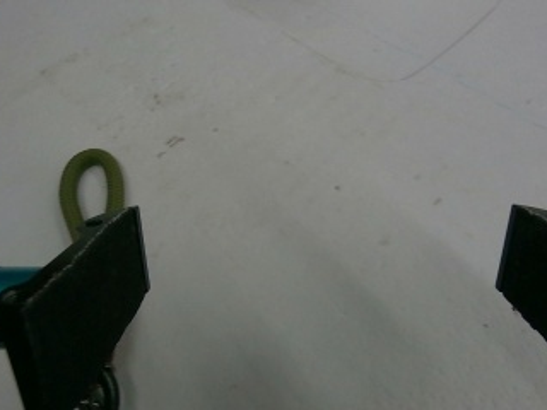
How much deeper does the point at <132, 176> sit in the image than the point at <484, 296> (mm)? about 34 millimetres
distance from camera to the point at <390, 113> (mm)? about 189 millimetres
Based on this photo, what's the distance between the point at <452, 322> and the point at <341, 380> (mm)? about 47 millimetres
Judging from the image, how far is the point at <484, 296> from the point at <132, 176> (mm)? about 158 millimetres
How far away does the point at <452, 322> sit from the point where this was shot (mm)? about 136 millimetres
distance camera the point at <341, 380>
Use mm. about 128 millimetres
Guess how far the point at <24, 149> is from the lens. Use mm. about 184 millimetres
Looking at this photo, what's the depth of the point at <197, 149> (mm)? about 181 millimetres
